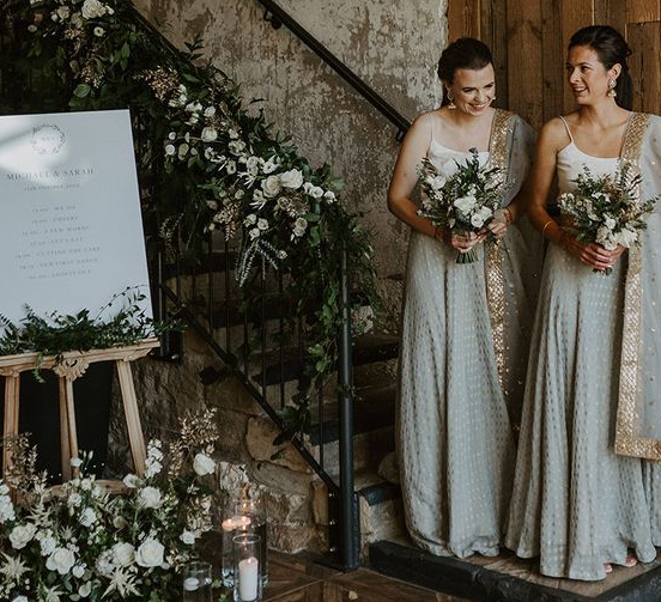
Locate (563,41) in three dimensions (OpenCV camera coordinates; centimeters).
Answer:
(84, -94, 417)

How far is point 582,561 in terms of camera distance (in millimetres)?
3484

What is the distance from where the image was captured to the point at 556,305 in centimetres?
357

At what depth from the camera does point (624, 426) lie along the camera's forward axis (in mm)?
3508

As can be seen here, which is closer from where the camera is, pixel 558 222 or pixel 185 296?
pixel 558 222

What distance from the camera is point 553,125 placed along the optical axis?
364 centimetres

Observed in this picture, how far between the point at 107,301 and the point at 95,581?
899 mm

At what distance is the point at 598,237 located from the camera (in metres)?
3.32

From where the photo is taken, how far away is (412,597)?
12.0ft

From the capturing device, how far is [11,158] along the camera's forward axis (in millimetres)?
3708

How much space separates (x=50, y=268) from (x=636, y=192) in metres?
1.84

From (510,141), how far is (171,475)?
1.54m

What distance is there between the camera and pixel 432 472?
151 inches

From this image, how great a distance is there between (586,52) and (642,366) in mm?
971

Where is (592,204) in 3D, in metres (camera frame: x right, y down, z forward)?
(0.75, -0.28, 3.32)

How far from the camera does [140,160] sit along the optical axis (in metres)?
4.52

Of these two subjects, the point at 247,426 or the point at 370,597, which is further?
the point at 247,426

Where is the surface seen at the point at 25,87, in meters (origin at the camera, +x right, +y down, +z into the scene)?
(-1.33, -0.93, 5.13)

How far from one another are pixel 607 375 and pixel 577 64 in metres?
0.96

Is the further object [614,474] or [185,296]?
[185,296]

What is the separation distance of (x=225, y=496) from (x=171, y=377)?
0.55 meters
